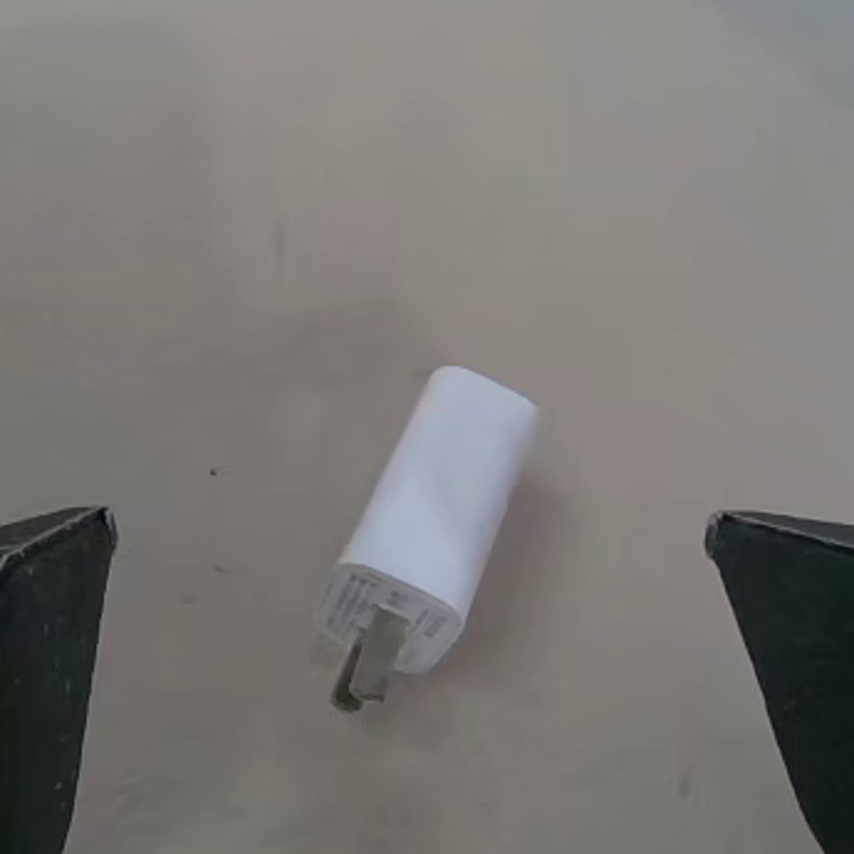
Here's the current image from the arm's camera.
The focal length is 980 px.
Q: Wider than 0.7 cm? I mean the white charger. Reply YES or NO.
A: YES
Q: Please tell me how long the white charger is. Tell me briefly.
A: Roughly 5.1 cm at its longest.
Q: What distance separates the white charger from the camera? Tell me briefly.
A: 12.2 cm, roughly.
